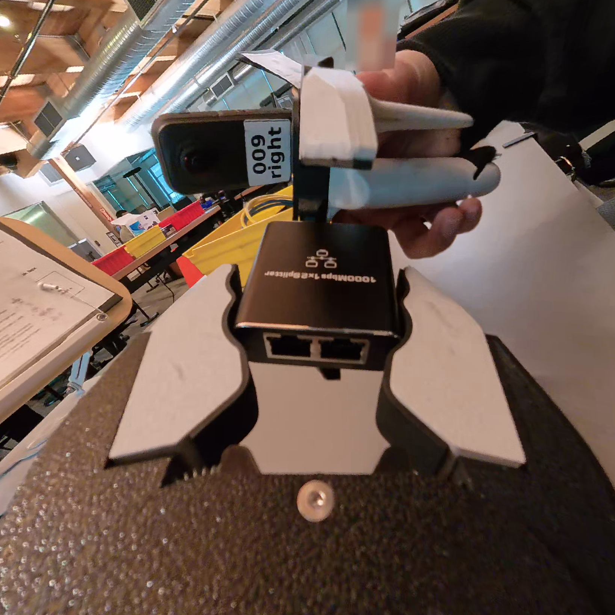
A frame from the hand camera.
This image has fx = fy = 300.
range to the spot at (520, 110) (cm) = 19.5
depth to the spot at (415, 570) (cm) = 4.3
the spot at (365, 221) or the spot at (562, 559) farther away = spot at (365, 221)
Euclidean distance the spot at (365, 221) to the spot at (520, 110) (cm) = 13.6
